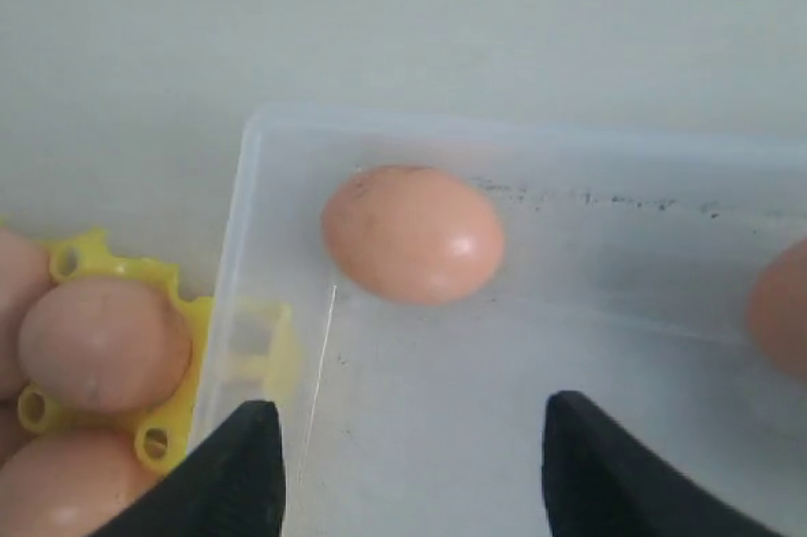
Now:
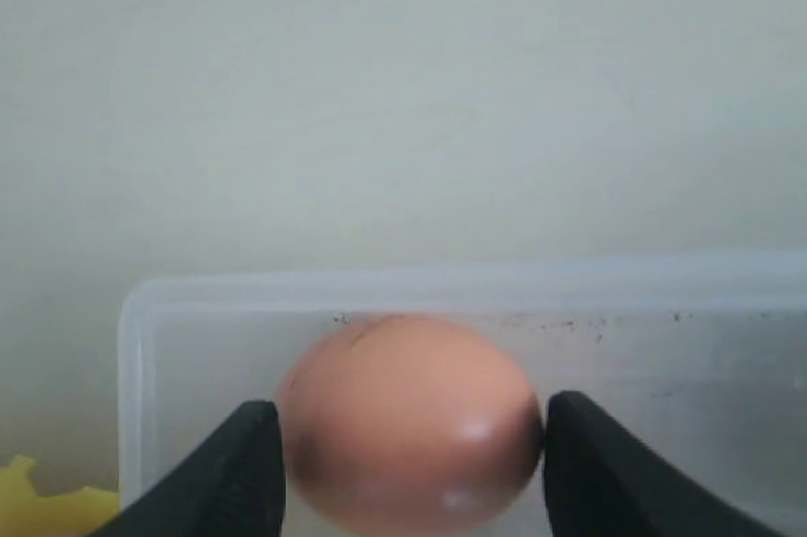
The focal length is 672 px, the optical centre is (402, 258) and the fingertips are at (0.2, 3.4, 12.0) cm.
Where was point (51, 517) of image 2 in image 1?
[116, 269]
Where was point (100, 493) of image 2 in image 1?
[154, 263]
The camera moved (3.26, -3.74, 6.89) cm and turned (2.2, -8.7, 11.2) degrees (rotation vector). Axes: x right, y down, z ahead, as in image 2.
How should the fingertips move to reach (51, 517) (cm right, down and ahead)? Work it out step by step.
Match in image 1: (116, 269)
Lens distortion: small
Without the rotation = (116, 269) rotated by (-2.2, 8.7, -11.2) degrees = (238, 337)
Shift in x = 238 - 51 = 187 px
Pixels from centre = 238 - 402 = -164 px
Depth = (focal length * move right - pixels from centre * move ahead) / shift = (672 * 3.26 - (-164) * 6.89) / 187 = (2190.72 - (-1129.96)) / 187 = 3320.68 / 187 = 17.8 cm
Right of the camera = (x - centre x) * depth / focal length = (51 - 402) * 17.8 / 672 = -9.3 cm
Down from the camera = (y - centre y) * depth / focal length = (517 - 258) * 17.8 / 672 = 6.9 cm
From the fingertips = (right, down, depth) - fingertips = (-9.3, 6.9, 17.8) - (0.2, 3.4, 12.0) = (-9.5, 3.5, 5.8) cm
Between the fingers? no
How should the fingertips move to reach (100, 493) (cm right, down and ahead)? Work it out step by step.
Match in image 1: (154, 263)
Lens distortion: small
Without the rotation = (154, 263) rotated by (-2.2, 8.7, -11.2) degrees = (271, 324)
Shift in x = 271 - 100 = 171 px
Pixels from centre = 271 - 402 = -131 px
Depth = (focal length * move right - pixels from centre * move ahead) / shift = (672 * 3.26 - (-131) * 6.89) / 171 = (2190.72 - (-902.59)) / 171 = 3093.31 / 171 = 18.1 cm
Right of the camera = (x - centre x) * depth / focal length = (100 - 402) * 18.1 / 672 = -8.1 cm
Down from the camera = (y - centre y) * depth / focal length = (493 - 258) * 18.1 / 672 = 6.3 cm
From the fingertips = (right, down, depth) - fingertips = (-8.1, 6.3, 18.1) - (0.2, 3.4, 12.0) = (-8.3, 2.9, 6.1) cm
Between the fingers? no
